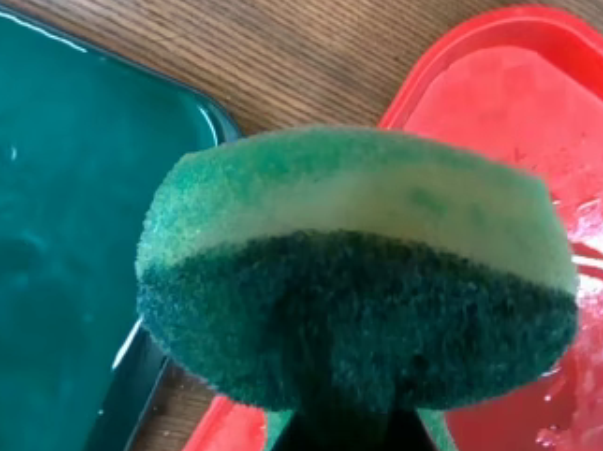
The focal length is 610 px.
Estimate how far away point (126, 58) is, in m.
0.19
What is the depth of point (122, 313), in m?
0.22
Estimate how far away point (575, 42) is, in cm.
21.4
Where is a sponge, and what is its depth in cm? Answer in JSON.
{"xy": [354, 266], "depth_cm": 7.2}
